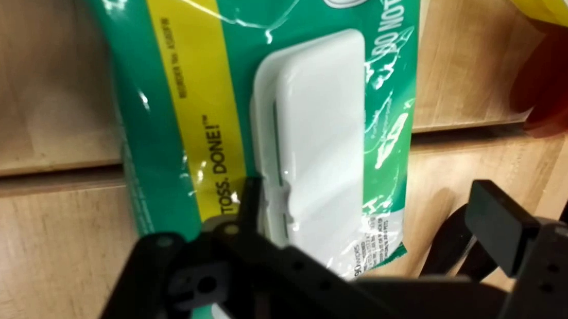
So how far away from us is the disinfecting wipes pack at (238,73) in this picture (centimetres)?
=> 15.2cm
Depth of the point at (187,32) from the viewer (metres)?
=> 0.140m
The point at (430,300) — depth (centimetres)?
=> 8.9cm
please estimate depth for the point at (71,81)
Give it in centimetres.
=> 17.2cm
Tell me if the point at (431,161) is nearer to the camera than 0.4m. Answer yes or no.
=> Yes
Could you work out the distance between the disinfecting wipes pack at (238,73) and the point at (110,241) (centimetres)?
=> 12.7cm
